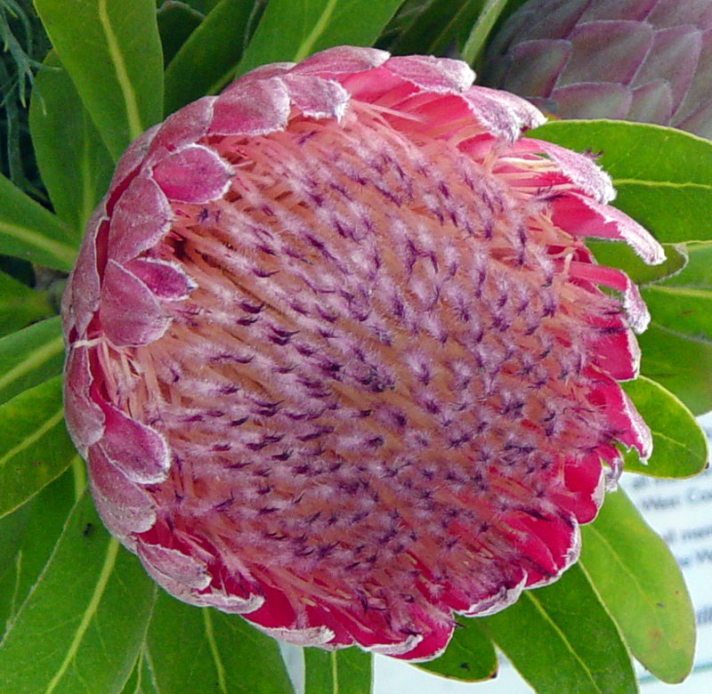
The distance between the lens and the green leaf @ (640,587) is 25.2 centimeters.
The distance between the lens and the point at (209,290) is 19.6 centimeters.
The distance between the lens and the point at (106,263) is 19.1 centimeters.
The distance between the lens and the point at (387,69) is 19.4 centimeters.
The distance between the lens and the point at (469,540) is 21.2 centimeters.
